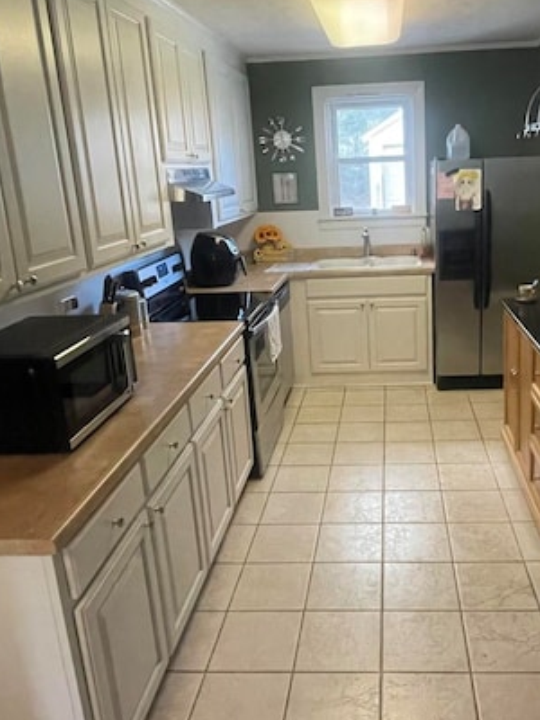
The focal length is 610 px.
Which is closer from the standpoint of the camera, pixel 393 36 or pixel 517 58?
pixel 393 36

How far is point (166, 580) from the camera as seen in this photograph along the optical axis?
2127 millimetres

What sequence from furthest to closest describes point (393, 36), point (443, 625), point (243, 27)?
point (243, 27)
point (393, 36)
point (443, 625)

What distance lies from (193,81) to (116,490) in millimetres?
2548

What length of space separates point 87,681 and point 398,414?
284cm

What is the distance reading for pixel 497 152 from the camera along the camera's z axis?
454 cm

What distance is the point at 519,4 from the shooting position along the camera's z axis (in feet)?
10.3

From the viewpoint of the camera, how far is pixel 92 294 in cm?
290

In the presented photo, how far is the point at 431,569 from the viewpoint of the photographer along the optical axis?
8.30 feet

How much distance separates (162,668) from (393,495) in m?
1.45

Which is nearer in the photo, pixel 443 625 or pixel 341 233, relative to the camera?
pixel 443 625

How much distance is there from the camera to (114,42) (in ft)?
8.20

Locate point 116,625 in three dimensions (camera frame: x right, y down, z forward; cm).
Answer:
(-40, 72, 176)

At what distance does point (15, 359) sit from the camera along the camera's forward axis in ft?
5.72

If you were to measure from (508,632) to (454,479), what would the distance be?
1.10 m

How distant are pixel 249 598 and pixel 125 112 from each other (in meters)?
2.05

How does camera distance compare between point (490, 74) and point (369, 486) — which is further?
point (490, 74)

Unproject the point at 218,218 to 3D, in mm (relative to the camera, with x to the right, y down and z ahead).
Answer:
(-272, -840, 3646)

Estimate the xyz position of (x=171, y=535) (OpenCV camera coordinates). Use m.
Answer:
(-0.32, 0.60, 2.18)

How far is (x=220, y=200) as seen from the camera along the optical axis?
369 centimetres

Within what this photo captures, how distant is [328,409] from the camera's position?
428 centimetres

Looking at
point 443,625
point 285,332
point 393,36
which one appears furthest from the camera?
point 285,332

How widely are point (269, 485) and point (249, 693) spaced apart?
1.35m
